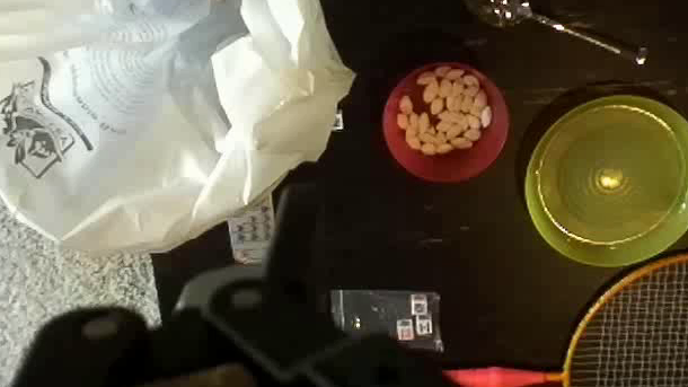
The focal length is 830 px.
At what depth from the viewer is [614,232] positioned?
2.835 ft

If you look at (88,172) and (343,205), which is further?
(343,205)

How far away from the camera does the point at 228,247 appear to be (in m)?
0.915

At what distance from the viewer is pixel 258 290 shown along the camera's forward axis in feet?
0.392

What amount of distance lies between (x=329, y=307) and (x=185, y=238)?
1.151 feet

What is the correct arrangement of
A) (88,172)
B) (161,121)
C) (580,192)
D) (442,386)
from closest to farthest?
(442,386)
(88,172)
(161,121)
(580,192)

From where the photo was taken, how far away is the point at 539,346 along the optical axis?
92.5 cm

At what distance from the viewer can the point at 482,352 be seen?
931 millimetres

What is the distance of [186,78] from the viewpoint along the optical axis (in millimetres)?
718

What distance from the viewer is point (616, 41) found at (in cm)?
79.3

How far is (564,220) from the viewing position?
0.862 m

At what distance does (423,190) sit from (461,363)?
21.3 cm

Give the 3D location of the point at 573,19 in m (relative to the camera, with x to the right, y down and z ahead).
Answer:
(0.225, -0.170, 0.788)

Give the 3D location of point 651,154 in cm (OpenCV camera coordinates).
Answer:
(31.5, -4.0, 83.0)

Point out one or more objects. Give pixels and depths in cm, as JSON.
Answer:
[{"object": "green plate", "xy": [615, 158], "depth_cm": 83.4}, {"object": "bowl", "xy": [447, 168], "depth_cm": 84.6}]

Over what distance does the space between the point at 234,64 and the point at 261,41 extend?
23 millimetres

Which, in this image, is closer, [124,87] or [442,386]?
[442,386]

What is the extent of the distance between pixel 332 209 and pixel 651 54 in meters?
0.362
